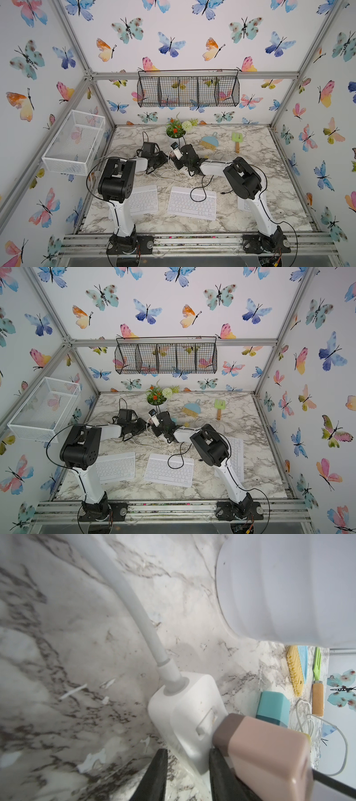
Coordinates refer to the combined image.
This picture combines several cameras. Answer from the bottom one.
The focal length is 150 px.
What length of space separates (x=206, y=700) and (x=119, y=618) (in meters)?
0.064

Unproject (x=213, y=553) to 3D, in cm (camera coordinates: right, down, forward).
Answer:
(3.0, -8.9, 12.5)

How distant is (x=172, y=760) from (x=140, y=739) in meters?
0.033

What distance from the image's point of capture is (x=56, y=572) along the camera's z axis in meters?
0.067

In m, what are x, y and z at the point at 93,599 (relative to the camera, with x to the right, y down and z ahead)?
(-0.040, -0.031, 0.075)

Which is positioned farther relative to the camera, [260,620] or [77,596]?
[260,620]

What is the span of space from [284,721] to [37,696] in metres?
0.220

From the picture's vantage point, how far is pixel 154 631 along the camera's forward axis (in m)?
0.087

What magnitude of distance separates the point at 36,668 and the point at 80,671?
0.015 m

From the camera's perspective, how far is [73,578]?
0.231 feet

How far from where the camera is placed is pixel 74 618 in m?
0.071

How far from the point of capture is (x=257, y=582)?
9.7 cm

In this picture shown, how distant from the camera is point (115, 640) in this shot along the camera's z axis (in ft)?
0.269

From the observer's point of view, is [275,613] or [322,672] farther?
[322,672]

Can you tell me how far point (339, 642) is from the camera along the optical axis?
0.085 meters

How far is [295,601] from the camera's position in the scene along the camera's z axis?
8.3cm

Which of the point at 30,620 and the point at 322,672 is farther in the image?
the point at 322,672

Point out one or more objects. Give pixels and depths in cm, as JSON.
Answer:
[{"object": "white power strip", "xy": [185, 709], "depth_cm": 7.8}, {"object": "teal block", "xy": [272, 707], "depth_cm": 17.8}, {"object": "pink charger", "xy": [266, 755], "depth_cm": 7.2}]
